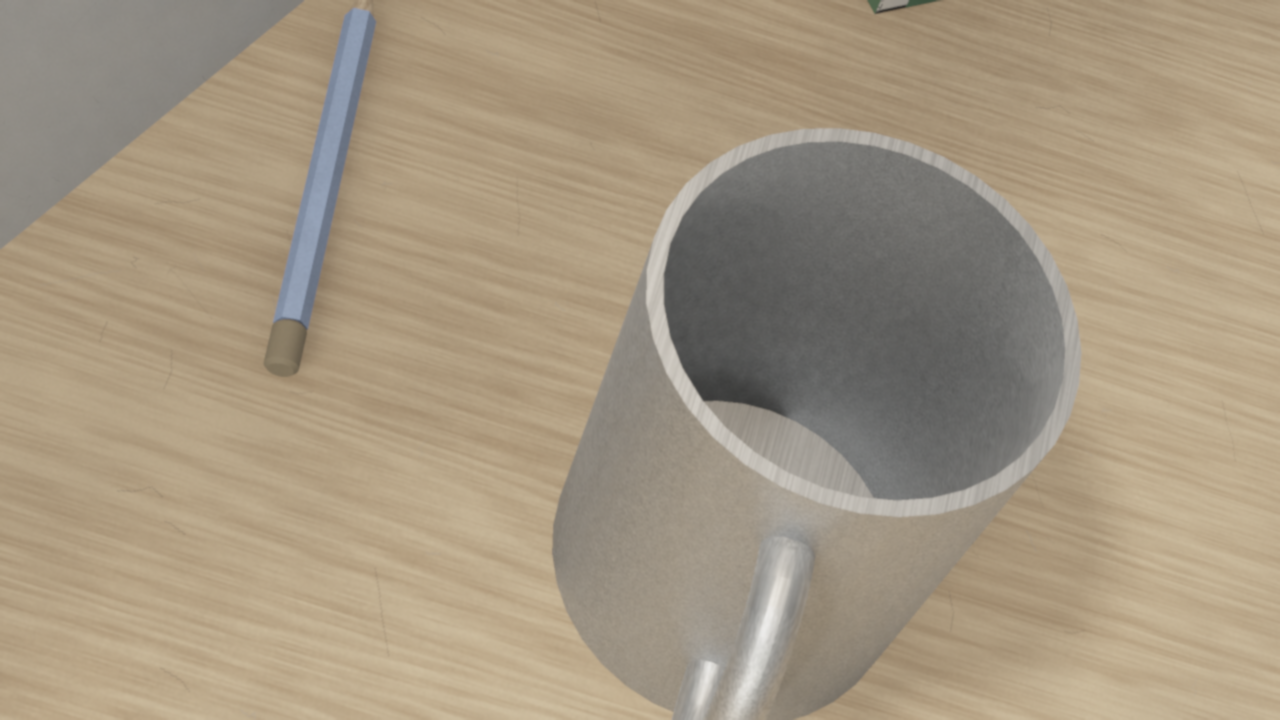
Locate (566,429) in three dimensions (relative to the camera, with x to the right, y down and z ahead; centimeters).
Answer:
(-1.7, 1.6, 44.0)

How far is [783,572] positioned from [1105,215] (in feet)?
0.692

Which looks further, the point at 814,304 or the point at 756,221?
the point at 814,304

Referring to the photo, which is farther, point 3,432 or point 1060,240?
point 1060,240

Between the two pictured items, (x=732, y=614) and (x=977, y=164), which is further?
(x=977, y=164)

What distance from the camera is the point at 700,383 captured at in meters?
0.437

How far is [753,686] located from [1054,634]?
13.6cm

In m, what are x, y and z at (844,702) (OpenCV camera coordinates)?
(0.044, 0.074, 0.420)

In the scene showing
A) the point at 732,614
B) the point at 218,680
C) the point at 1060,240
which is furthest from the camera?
the point at 1060,240

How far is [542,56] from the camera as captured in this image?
492 millimetres

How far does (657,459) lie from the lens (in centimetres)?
34.4

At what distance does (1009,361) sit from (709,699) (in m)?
0.088

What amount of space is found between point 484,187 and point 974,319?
0.140m

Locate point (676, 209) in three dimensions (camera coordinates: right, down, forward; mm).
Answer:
(7, -27, 345)

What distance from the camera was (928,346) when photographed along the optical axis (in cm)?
39.8

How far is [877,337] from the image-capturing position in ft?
1.341

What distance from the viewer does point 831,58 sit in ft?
1.673

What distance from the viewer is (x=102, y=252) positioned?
439mm

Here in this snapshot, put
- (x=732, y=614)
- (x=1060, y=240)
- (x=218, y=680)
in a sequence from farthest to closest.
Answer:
(x=1060, y=240) > (x=218, y=680) > (x=732, y=614)

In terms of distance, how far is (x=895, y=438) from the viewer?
42.4 centimetres

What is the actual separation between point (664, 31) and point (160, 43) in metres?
0.133

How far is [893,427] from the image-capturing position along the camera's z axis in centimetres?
42.3

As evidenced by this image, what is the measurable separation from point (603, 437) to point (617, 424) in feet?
0.040
